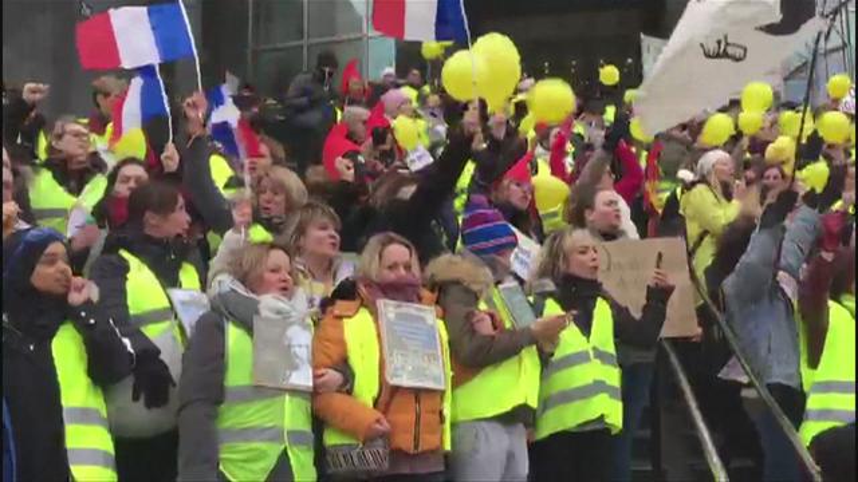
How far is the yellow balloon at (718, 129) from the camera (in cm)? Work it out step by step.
Edge pixels: (700, 132), (735, 132)
Physical span ~ 23.9 cm
Span in pixels = 735 - 700 = 35 px
Focal length ~ 1470 px
Depth = focal length * physical span / span in pixels = 1470 * 23.9 / 35 = 1003.8 cm
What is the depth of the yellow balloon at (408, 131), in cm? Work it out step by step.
Edge pixels: (402, 115), (410, 150)
Physical span ~ 24.4 cm
Span in pixels = sqrt((410 - 402)**2 + (150 - 115)**2) = 36 px
Depth = focal length * physical span / span in pixels = 1470 * 24.4 / 36 = 996.3 cm
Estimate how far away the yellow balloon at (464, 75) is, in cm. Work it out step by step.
Edge pixels: (464, 49), (464, 101)
Physical span ~ 23.7 cm
Span in pixels = 101 - 49 = 52 px
Depth = focal length * physical span / span in pixels = 1470 * 23.7 / 52 = 670.0 cm
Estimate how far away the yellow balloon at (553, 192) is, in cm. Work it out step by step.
Edge pixels: (548, 174), (548, 211)
Physical span ~ 21.2 cm
Span in pixels = 211 - 174 = 37 px
Depth = focal length * physical span / span in pixels = 1470 * 21.2 / 37 = 842.3 cm
